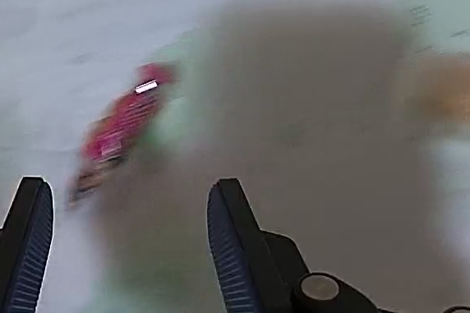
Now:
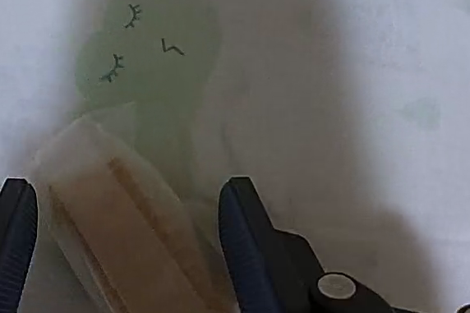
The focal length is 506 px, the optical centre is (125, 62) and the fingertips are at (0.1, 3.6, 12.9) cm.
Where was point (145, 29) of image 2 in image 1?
[433, 23]
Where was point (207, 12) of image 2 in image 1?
out of view
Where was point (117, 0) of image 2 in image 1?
[399, 7]
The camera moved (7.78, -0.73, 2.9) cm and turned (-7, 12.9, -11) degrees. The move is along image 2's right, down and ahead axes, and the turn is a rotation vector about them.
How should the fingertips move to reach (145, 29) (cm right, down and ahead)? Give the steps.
In image 1: (433, 23)
Lens distortion: too large to triangulate
Depth ≈ 16.7 cm
Right of the camera = (x − centre x) × depth / focal length = (145 − 125) × 16.7 / 506 = 0.7 cm
Down from the camera = (y − centre y) × depth / focal length = (29 − 62) × 16.7 / 506 = -1.1 cm
Offset = (right, down, depth) − fingertips = (0.7, -1.1, 16.7) − (0.1, 3.6, 12.9) = (0.6, -4.7, 3.8) cm
Between the fingers? no
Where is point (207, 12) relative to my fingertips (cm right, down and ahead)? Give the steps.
In image 1: out of view, so can't triangulate
Depth ≈ 16.6 cm
Right of the camera = (x − centre x) × depth / focal length = (207 − 125) × 16.6 / 506 = 2.7 cm
Down from the camera = (y − centre y) × depth / focal length = (12 − 62) × 16.6 / 506 = -1.6 cm
Offset = (right, down, depth) − fingertips = (2.7, -1.6, 16.6) − (0.1, 3.6, 12.9) = (2.6, -5.2, 3.7) cm
Between the fingers? no
